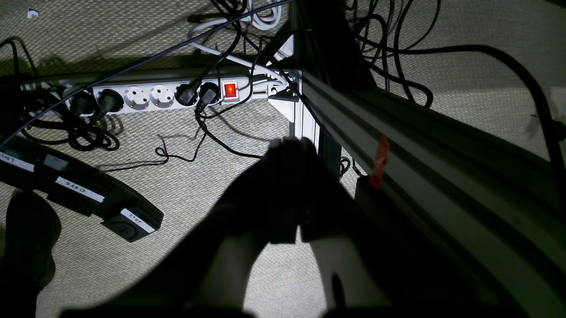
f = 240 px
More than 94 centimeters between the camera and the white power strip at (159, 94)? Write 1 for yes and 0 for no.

0

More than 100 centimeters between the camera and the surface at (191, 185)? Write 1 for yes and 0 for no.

0

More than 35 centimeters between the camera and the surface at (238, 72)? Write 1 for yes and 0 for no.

1

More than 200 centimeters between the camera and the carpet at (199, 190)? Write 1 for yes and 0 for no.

0

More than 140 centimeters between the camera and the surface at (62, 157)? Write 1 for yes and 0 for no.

0

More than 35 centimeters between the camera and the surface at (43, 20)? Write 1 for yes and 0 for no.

1

